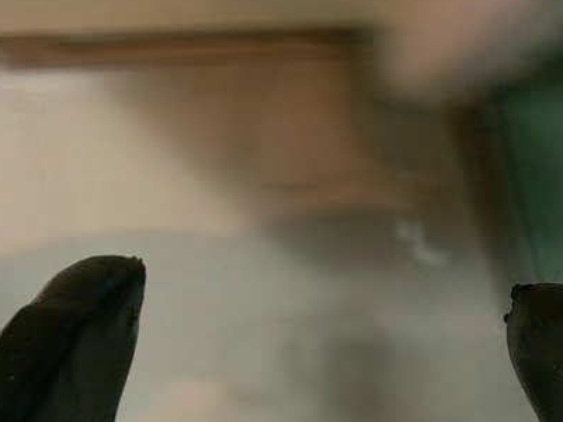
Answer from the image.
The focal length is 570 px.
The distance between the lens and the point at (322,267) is 0.84 m.
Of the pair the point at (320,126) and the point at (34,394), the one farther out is the point at (320,126).
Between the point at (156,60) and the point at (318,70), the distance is 0.25 m.
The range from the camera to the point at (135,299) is 0.09 m.
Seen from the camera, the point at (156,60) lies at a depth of 0.83 m.
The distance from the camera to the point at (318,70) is 0.91 m.
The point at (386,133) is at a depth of 0.92 m.
